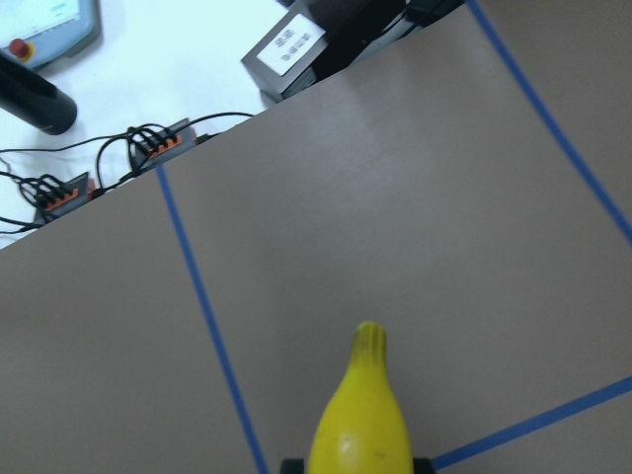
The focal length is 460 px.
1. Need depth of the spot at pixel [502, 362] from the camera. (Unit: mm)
406
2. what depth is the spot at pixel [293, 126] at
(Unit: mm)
509
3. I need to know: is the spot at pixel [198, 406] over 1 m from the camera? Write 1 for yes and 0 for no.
0
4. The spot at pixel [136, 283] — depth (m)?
0.505
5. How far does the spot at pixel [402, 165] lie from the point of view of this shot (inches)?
18.5
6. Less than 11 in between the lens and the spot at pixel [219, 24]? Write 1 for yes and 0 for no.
0
